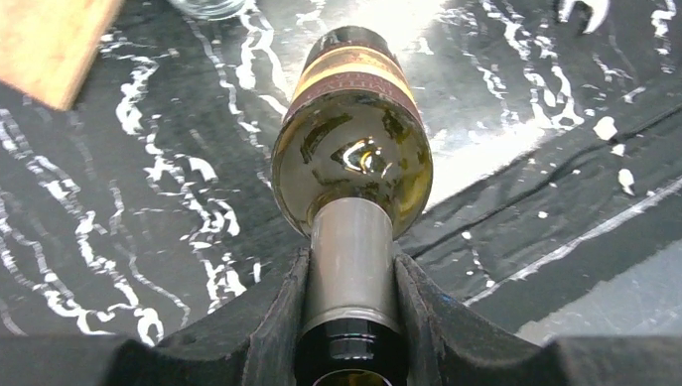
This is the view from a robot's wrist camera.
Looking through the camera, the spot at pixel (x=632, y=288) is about 417 mm away.
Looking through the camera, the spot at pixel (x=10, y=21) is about 355 mm away.
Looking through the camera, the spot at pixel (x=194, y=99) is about 382 mm away.
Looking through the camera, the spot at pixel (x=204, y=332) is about 79 mm away.
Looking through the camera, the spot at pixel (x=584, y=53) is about 393 mm away.
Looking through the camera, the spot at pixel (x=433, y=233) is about 408 mm away.
